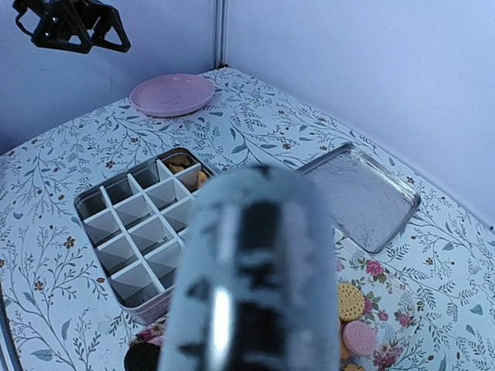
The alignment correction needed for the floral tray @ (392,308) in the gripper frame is 17.8 centimetres to the right and 16.8 centimetres down.
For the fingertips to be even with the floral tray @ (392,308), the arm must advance 11.4 centimetres.
